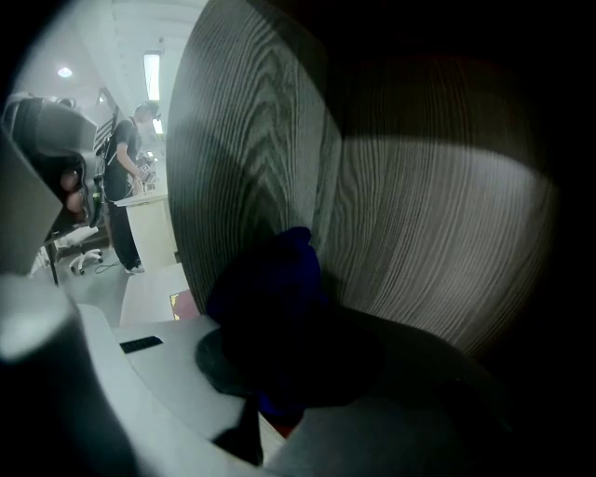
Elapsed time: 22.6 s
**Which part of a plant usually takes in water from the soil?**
The roots

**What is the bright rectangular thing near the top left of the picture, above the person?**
A ceiling light

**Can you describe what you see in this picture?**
A dark blue object sits in shadow near grey wood-grain panels, with a person standing at a white table in a bright room on the left.

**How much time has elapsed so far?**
So far, 22.6 seconds have elapsed.

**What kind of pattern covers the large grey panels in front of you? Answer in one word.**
Woodgrain

**what depth is the point @ (268,297) at
Report lengths in cm.**
9.4 cm.

